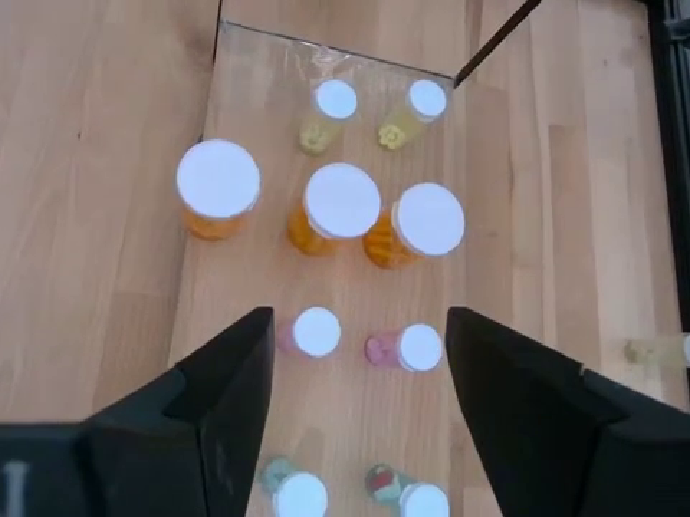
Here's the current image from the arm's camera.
Check whether the distance from the camera to the point at <55, 137> is below 800 millimeters. (Y/N)
Y

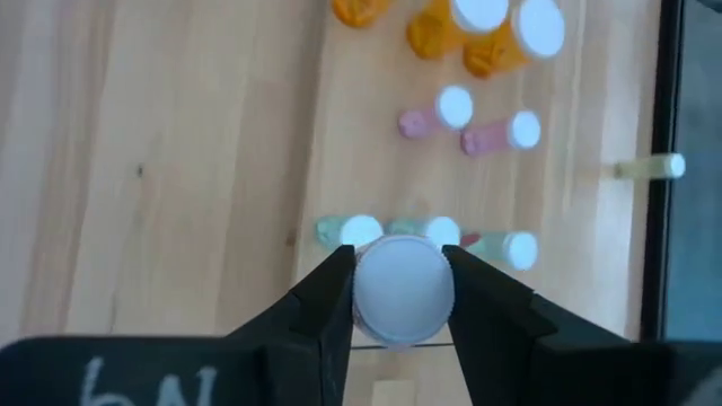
Check whether the distance from the camera to the point at <29, 293> is below 200 millimeters. (Y/N)
N

